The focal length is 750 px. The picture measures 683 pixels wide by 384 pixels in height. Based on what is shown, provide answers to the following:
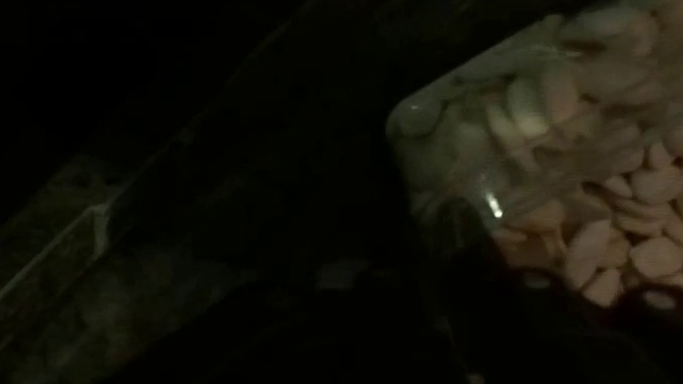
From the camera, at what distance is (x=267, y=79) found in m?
0.390

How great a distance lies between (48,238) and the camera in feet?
1.337

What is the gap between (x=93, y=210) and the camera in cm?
40.5

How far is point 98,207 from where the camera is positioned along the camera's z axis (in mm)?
405
